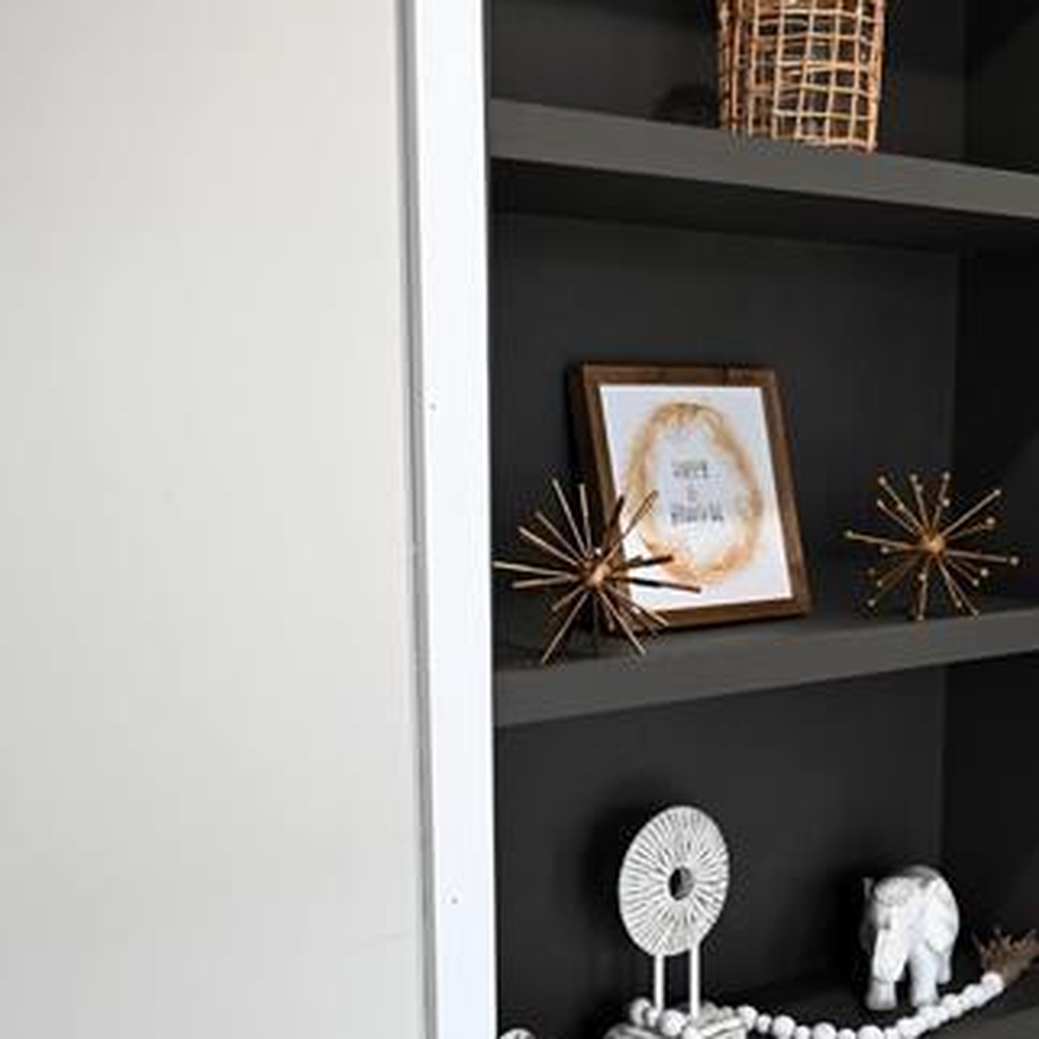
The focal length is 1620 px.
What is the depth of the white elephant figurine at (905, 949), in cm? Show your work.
Edges: (910, 867), (917, 1012)
Physical size ≈ 15.8 cm
Apparent size = sqrt((917 - 910)^2 + (1012 - 867)^2) = 145 px
Distance from the camera = focal length * physical size / apparent size = 1620 * 15.8 / 145 = 176.5 cm
